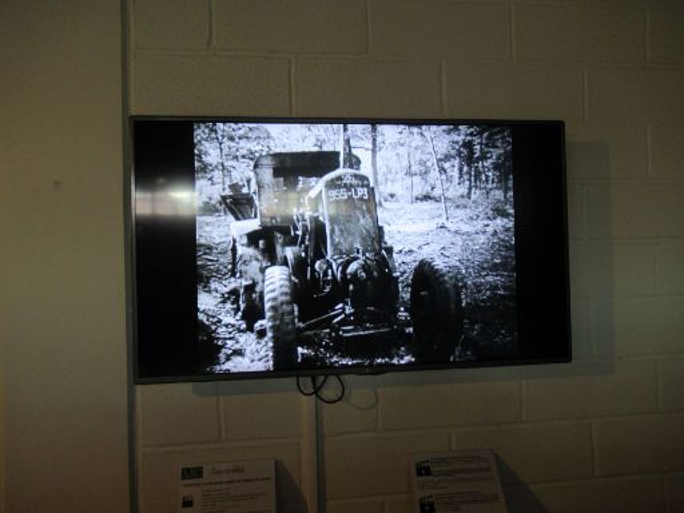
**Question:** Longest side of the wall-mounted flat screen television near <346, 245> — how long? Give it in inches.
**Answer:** 48.0 inches

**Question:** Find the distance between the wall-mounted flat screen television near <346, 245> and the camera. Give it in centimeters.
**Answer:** 155.5 centimeters

